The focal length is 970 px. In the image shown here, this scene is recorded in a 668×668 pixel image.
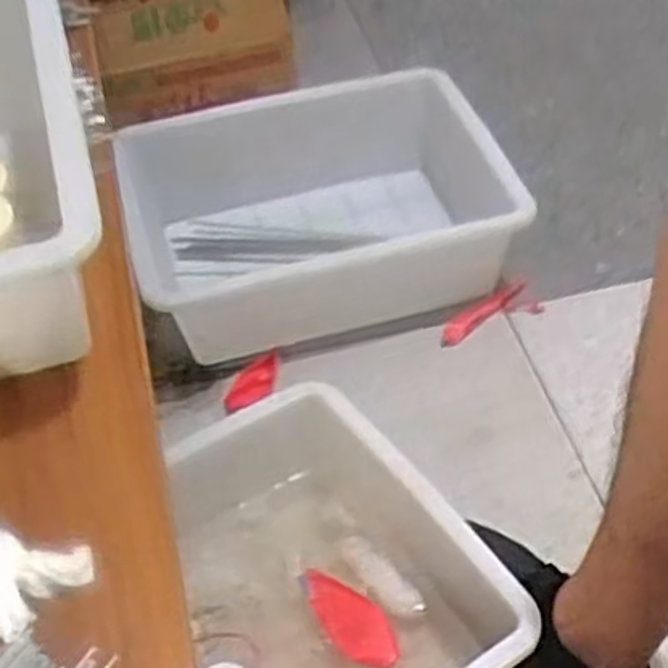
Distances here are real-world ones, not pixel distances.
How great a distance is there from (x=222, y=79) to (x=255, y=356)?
0.44 metres

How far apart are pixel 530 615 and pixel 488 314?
0.46 meters

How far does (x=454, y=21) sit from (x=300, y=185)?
0.50 metres

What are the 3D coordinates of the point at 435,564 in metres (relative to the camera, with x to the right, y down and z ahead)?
(0.086, 0.196, 0.801)

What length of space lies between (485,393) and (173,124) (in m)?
0.46

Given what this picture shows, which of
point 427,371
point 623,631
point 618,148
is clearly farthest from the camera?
point 618,148

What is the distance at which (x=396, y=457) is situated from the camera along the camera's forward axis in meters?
0.76

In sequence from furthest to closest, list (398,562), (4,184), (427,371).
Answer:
(427,371)
(398,562)
(4,184)

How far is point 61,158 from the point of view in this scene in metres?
0.59

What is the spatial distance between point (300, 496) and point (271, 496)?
2.7 centimetres

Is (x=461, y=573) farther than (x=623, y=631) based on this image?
Yes

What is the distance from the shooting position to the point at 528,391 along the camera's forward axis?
0.99 metres

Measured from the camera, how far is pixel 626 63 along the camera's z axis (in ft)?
4.84

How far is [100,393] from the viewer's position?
0.64m

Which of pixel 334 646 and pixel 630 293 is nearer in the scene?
pixel 334 646

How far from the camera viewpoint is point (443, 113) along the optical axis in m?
1.22

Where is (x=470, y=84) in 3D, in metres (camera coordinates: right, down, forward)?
(0.198, -0.352, 1.425)

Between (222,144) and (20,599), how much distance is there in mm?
725

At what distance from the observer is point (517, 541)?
85.2 centimetres

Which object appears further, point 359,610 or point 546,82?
point 546,82

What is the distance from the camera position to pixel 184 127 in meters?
1.12

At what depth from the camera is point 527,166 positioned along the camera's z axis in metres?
1.21

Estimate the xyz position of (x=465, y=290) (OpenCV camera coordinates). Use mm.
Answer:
(147, -47, 1077)
